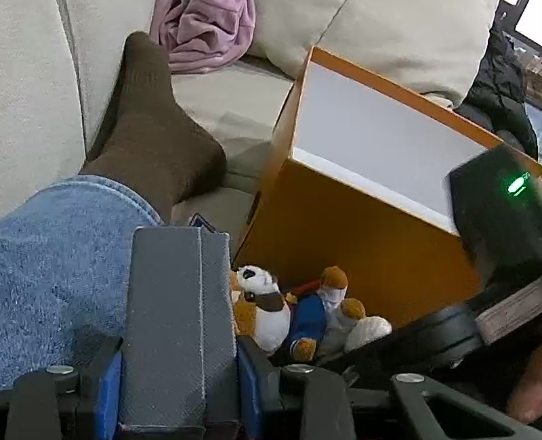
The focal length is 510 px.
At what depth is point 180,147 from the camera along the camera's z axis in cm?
42.9

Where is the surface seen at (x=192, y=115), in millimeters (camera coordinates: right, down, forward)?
(-81, -112, 529)

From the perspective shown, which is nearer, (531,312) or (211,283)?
(211,283)

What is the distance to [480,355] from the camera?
20.4 centimetres

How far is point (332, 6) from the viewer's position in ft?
2.05

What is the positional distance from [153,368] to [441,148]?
0.42m

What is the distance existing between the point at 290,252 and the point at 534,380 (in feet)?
0.66

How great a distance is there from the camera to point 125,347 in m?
0.12

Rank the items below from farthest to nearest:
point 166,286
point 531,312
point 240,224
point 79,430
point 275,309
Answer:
1. point 240,224
2. point 275,309
3. point 531,312
4. point 166,286
5. point 79,430

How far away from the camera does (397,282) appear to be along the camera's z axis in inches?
13.21

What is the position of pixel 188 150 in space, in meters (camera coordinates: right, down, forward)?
(-0.070, -0.060, 0.434)

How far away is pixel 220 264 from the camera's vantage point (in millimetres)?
150

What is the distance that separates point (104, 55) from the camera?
43.6 cm

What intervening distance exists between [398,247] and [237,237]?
0.511ft

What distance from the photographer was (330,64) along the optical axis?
17.75 inches

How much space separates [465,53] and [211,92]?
398mm

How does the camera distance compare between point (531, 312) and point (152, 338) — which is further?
point (531, 312)

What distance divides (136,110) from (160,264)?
0.34 m

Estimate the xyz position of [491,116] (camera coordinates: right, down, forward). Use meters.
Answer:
(0.388, -0.178, 0.813)

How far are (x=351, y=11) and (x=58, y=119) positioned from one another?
43.6 cm

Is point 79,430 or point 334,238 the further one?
point 334,238

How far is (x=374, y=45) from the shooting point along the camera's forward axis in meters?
0.63

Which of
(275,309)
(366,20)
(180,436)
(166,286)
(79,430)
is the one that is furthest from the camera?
(366,20)
